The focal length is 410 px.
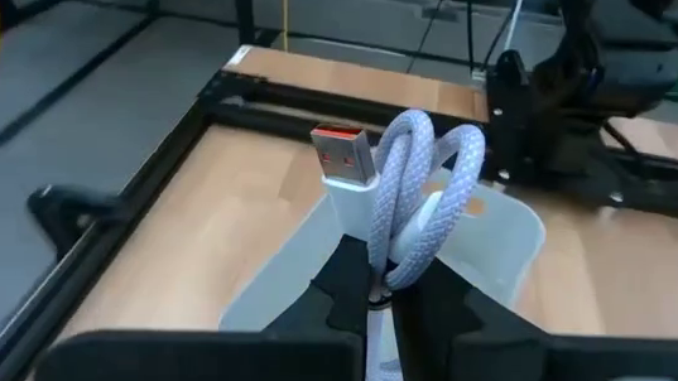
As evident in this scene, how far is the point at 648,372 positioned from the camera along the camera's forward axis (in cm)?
3.5

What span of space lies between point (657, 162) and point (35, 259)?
144.0cm

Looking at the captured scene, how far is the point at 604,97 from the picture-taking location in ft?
1.04

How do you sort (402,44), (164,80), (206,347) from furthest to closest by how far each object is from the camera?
(402,44)
(164,80)
(206,347)

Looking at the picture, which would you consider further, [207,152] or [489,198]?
[207,152]

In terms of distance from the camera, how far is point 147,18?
2264mm

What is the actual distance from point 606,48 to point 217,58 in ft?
6.50

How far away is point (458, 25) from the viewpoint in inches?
98.26

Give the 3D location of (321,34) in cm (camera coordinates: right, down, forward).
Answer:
(-10.0, -87.6, 227.5)

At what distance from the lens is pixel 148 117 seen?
1658mm

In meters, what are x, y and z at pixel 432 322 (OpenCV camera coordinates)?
(0.015, 0.021, 0.066)

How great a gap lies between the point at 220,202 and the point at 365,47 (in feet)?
6.73

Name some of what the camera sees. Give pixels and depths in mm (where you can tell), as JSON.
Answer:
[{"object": "small silver-grey USB-C cable coil", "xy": [413, 191]}, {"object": "tray", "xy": [490, 247], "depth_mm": 306}]

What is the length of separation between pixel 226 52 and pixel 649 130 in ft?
6.44

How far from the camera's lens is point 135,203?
1.051ft

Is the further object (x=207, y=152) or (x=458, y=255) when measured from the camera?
(x=207, y=152)

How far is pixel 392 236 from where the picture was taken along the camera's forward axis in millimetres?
87

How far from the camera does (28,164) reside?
1430mm
